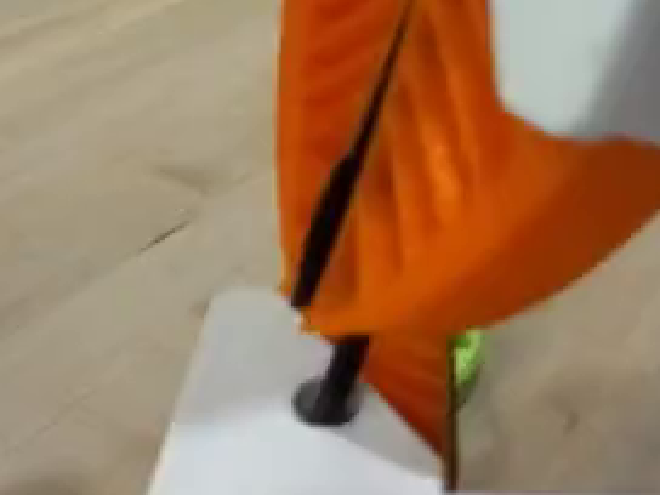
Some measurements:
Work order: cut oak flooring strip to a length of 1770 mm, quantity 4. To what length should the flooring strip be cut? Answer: 1770 mm
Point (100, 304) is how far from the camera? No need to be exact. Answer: Close to 0.40 m.
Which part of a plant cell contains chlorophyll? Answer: The chloroplast
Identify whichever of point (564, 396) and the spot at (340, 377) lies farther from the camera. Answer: Looks like point (564, 396).
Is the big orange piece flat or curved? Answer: Curved
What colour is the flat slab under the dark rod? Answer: White
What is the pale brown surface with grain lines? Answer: A wooden surface
